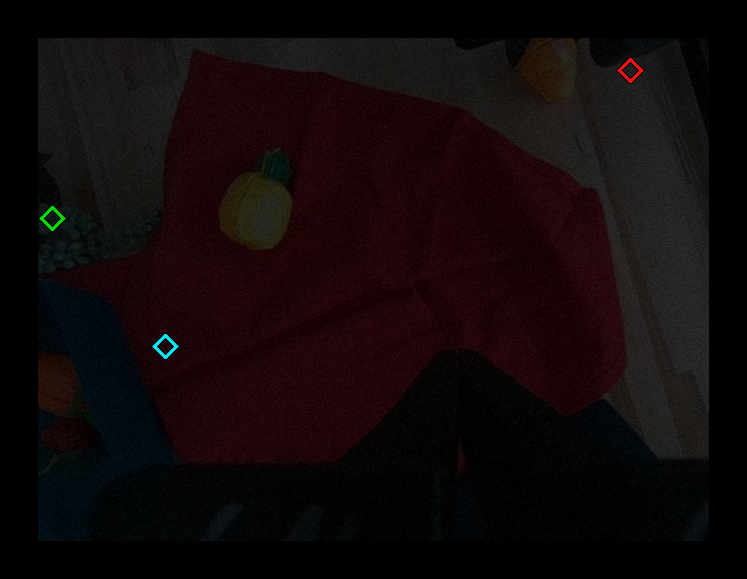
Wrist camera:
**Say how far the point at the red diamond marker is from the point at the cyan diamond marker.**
17.2 inches

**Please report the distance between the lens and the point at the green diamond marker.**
13.1 inches

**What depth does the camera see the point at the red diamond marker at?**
14.0 inches

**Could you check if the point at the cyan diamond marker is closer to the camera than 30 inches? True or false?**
true

